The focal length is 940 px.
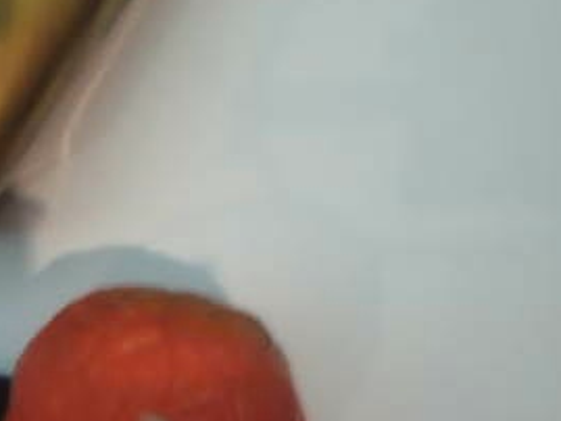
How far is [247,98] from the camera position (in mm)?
274

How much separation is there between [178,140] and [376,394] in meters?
0.094

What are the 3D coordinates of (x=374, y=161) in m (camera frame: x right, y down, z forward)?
(0.028, -0.015, 0.285)

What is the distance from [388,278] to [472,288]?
0.027 meters

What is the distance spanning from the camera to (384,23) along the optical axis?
28.8 centimetres

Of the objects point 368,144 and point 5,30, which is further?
point 368,144

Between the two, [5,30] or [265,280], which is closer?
[5,30]

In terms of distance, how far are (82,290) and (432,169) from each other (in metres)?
0.111

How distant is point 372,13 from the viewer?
287 millimetres

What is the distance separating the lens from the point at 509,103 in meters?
0.299

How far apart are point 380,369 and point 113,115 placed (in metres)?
0.108

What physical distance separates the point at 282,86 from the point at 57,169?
0.070 m

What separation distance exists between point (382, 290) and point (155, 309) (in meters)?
0.085

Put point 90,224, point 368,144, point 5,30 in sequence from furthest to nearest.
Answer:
point 368,144 → point 90,224 → point 5,30

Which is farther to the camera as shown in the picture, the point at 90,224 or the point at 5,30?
the point at 90,224

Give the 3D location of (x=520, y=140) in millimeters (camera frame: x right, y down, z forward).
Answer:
(74, -22, 300)

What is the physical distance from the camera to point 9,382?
9.67 inches

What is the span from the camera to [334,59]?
0.927 ft

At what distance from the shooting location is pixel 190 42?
0.270 metres

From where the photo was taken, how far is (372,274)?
0.284 meters

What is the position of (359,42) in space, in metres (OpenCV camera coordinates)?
(0.024, -0.051, 0.285)

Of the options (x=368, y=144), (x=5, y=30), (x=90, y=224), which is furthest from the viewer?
(x=368, y=144)

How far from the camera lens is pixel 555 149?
30.3 cm
